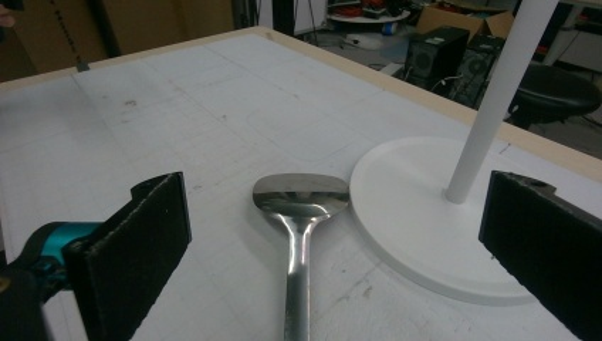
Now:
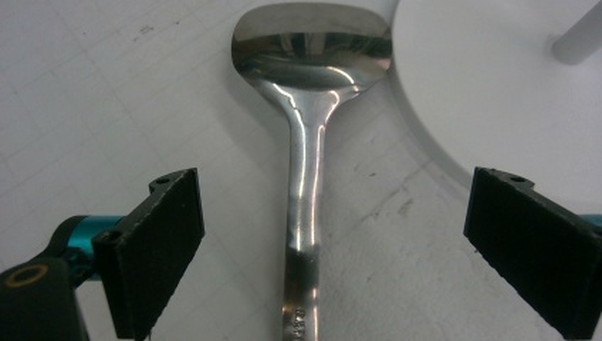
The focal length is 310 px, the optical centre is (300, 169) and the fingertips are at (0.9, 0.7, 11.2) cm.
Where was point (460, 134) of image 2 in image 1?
[398, 243]
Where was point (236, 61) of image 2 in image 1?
[255, 202]
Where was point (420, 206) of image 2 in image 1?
[378, 291]
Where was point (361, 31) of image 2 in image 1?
[331, 188]
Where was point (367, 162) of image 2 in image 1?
[339, 263]
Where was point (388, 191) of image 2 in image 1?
[354, 281]
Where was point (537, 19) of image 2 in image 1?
[433, 180]
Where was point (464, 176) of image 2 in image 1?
[406, 270]
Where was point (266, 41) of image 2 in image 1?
[272, 193]
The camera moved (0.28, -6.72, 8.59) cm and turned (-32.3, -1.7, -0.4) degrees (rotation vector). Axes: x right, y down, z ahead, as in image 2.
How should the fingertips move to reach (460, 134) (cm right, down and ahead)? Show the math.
In image 1: (398, 243)
Lens distortion: small
Corrected for the turn = (398, 243) rotated by (32.3, 1.7, 0.4) degrees = (411, 64)
Parallax in y = 64 − 134 = -70 px
Pixels from centre = 64 − 169 = -105 px
Depth = (focal length × move down − pixels from centre × move ahead) ÷ parallax = (310 × (-6.72) − (-105) × 8.59) ÷ (-70) = (-2083.2 − (-901.95)) ÷ (-70) = -1181.25 ÷ (-70) = 16.9 cm
Right of the camera = (x − centre x) × depth ÷ focal length = (460 − 300) × 16.9 ÷ 310 = 8.7 cm
Down from the camera = (y − centre y) × depth ÷ focal length = (134 − 169) × 16.9 ÷ 310 = -1.9 cm
From the fingertips = (right, down, depth) − fingertips = (8.7, -1.9, 16.9) − (0.9, 0.7, 11.2) = (7.8, -2.6, 5.7) cm
Between the fingers? no
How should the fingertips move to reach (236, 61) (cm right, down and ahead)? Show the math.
In image 1: (255, 202)
Lens distortion: small
Corrected for the turn = (255, 202) rotated by (32.3, 1.7, 0.4) degrees = (261, 16)
Parallax in y = 16 − 61 = -45 px
Pixels from centre = 16 − 169 = -153 px
Depth = (focal length × move down − pixels from centre × move ahead) ÷ parallax = (310 × (-6.72) − (-153) × 8.59) ÷ (-45) = (-2083.2 − (-1314.27)) ÷ (-45) = -768.93 ÷ (-45) = 17.1 cm
Right of the camera = (x − centre x) × depth ÷ focal length = (236 − 300) × 17.1 ÷ 310 = -3.5 cm
Down from the camera = (y − centre y) × depth ÷ focal length = (61 − 169) × 17.1 ÷ 310 = -6.0 cm
From the fingertips = (right, down, depth) − fingertips = (-3.5, -6.0, 17.1) − (0.9, 0.7, 11.2) = (-4.4, -6.7, 5.9) cm
Between the fingers? no
